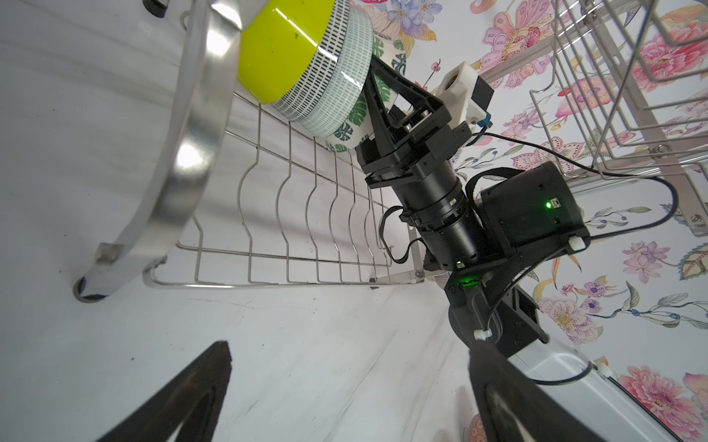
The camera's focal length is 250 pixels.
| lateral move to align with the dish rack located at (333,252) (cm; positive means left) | 2.0 |
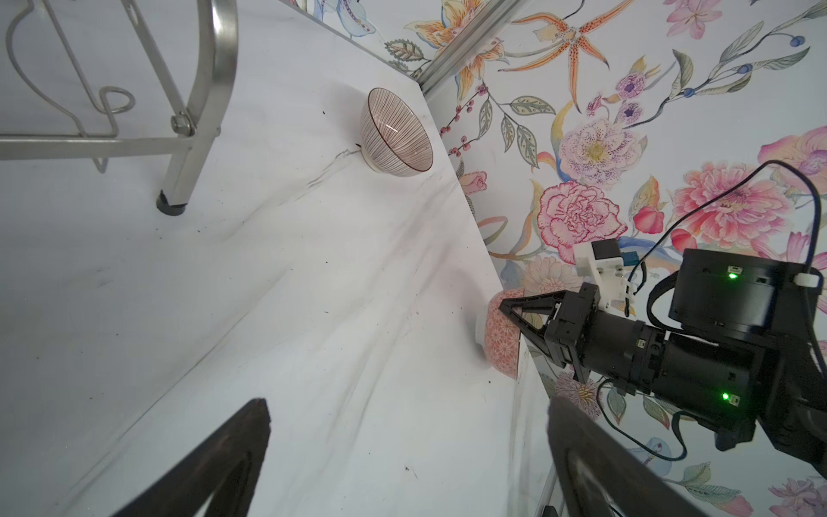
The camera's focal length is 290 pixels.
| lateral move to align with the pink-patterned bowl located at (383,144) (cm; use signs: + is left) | 2.6 |
